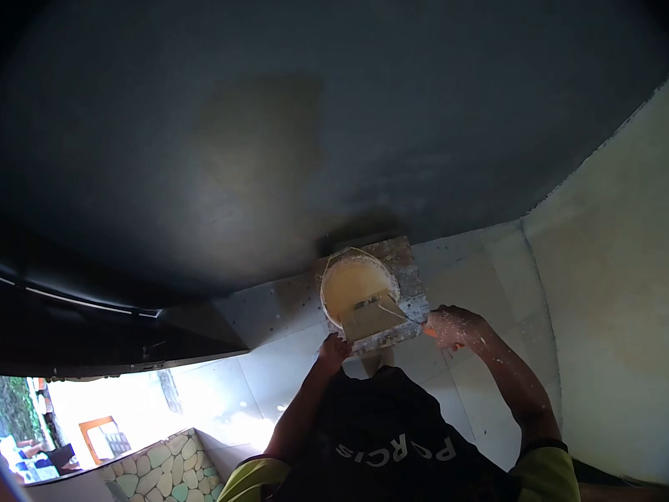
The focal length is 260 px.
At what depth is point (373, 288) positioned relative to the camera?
971 millimetres

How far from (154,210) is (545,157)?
5.535 ft

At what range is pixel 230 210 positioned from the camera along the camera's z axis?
0.790 meters

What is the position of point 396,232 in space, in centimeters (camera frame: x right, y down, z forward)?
(28.9, -8.8, 118.9)

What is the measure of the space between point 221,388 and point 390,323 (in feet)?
4.384

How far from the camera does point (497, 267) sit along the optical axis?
1507 mm

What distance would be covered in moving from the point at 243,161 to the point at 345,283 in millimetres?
560

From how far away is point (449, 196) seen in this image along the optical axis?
3.408 ft

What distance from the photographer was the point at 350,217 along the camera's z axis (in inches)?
38.54

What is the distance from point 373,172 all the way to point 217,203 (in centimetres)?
50.2

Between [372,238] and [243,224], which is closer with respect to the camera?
[243,224]

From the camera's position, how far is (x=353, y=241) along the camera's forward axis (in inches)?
46.07

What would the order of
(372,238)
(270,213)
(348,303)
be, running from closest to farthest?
1. (270,213)
2. (348,303)
3. (372,238)

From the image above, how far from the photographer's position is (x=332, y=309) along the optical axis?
3.091 feet

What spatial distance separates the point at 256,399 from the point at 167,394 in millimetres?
735

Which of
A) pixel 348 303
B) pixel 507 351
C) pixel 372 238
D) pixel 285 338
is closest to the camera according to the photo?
pixel 507 351

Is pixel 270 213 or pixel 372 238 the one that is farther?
pixel 372 238

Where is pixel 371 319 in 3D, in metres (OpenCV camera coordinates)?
(0.122, 0.223, 0.817)

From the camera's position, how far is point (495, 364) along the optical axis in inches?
12.66

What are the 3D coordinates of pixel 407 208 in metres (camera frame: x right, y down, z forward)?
(0.302, -0.177, 1.035)

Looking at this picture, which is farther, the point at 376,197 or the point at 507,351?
the point at 376,197

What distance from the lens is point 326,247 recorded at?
47.81 inches

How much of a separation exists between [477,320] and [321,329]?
49.50 inches
